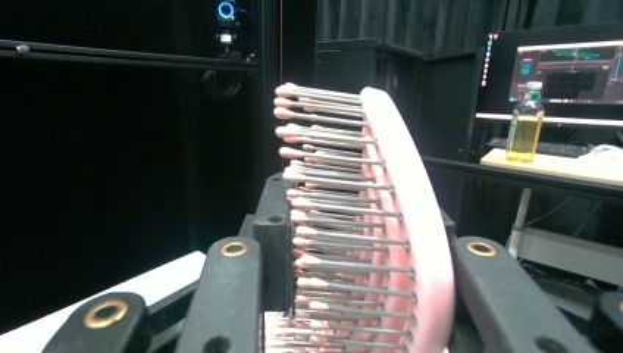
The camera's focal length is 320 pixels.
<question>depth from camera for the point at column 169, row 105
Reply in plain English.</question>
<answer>Roughly 112.9 cm.</answer>
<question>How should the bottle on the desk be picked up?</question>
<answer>Grip its body and keep it upright.</answer>
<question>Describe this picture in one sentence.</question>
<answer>A pink-backed brush with thin grey bristles is held up close to the camera between black gripper parts, with a desk, a bottle and a monitor in the background.</answer>
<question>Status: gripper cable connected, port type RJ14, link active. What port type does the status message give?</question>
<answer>RJ14</answer>
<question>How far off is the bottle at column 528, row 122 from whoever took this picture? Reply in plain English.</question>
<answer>It's about 97.6 cm away.</answer>
